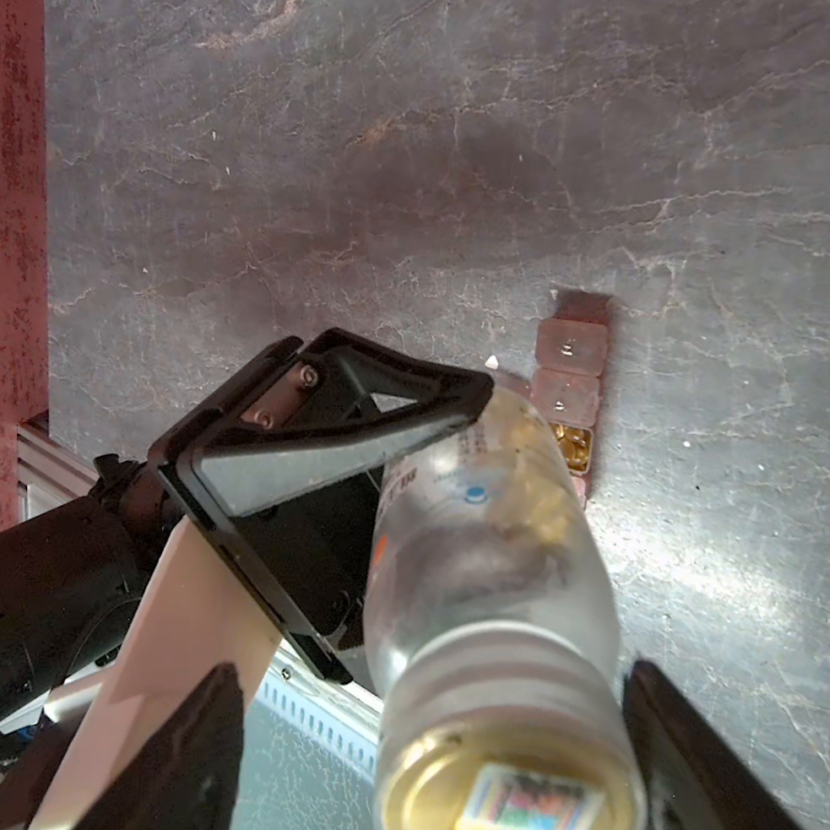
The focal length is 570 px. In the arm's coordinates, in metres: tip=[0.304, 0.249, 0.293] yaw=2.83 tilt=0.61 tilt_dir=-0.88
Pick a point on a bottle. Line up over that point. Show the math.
Bottle: at (508, 776)
Spot straight below the gripper: (417, 702)
Offset right in the picture ≈ 0.020 m
Offset up in the picture ≈ 0.001 m
Picture right, in the arm's axes = (cos(yaw), sin(yaw)) = (cos(2.83), sin(2.83)) = (-0.952, 0.307)
Picture up, in the arm's axes = (-sin(yaw), cos(yaw)) = (-0.307, -0.952)
Move = offset right × picture right + offset up × picture up = 0.020 × (-0.952, 0.307) + 0.001 × (-0.307, -0.952) = (-0.019, 0.005) m
Target = tip + move = (0.304, 0.249) + (-0.019, 0.005) = (0.285, 0.254) m
Distance to move = √((-0.019)² + 0.005²) = 0.01965 m
Lined up before the move (within 0.02 m)? 0.01965 < 0.02, so yes
